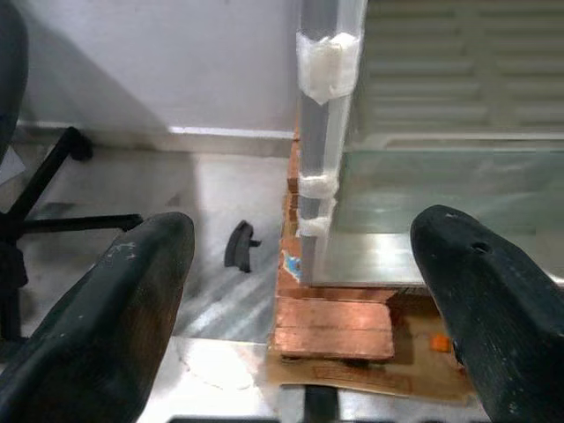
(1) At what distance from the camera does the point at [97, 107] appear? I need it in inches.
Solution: 33.5
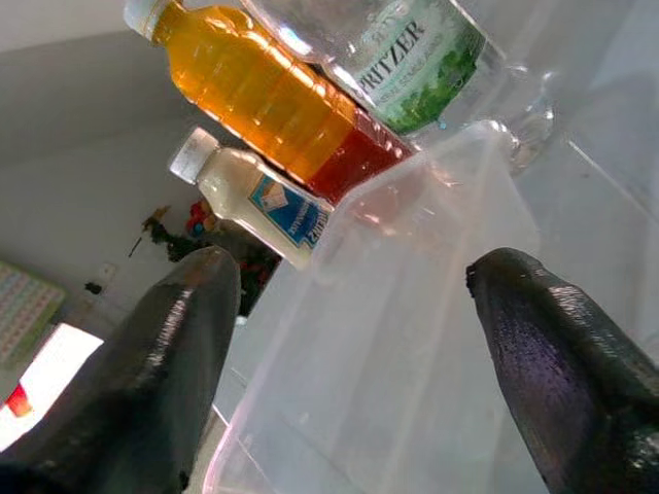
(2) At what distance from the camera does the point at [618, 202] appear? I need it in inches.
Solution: 5.8
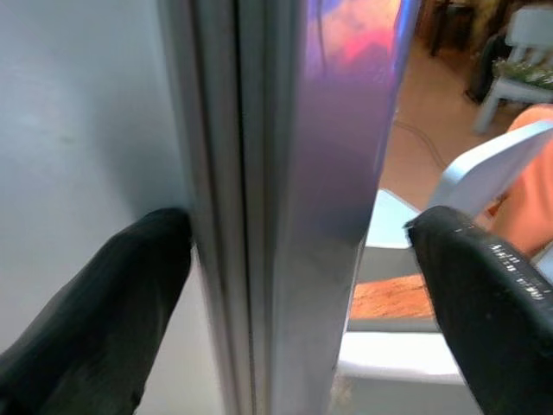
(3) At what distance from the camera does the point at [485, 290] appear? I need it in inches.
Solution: 2.6
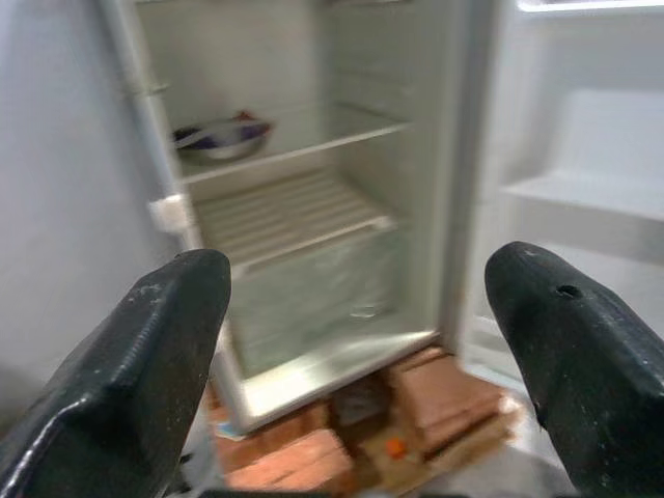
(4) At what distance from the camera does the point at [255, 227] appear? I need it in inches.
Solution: 27.8
